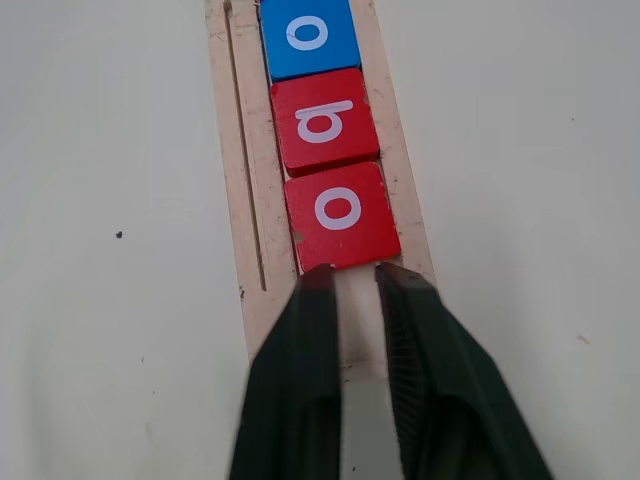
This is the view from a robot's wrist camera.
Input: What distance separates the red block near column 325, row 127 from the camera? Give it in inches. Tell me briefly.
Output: The range from the camera to the red block near column 325, row 127 is 5.2 inches.
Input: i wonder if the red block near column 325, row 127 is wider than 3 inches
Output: no
